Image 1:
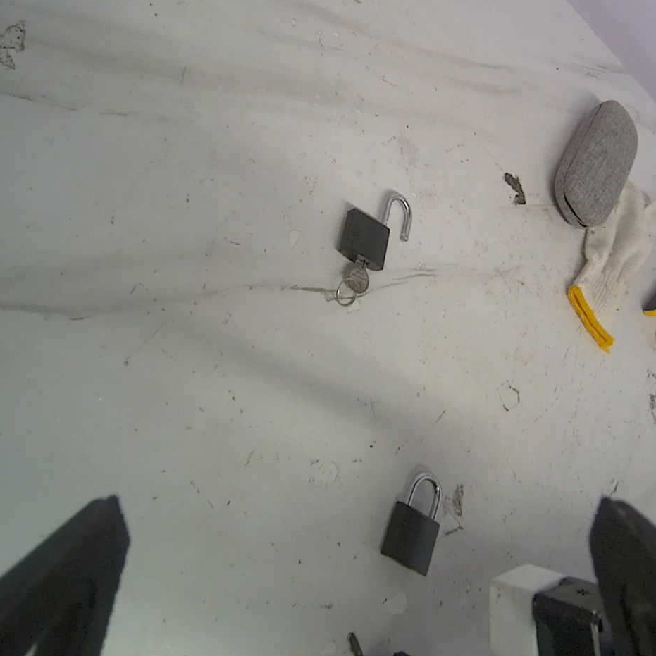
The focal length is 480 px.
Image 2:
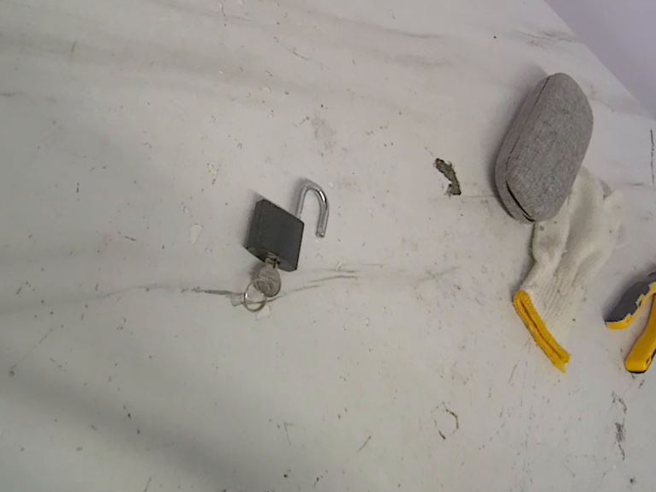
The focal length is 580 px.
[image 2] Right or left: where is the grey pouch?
right
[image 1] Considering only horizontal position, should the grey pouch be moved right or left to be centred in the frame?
left
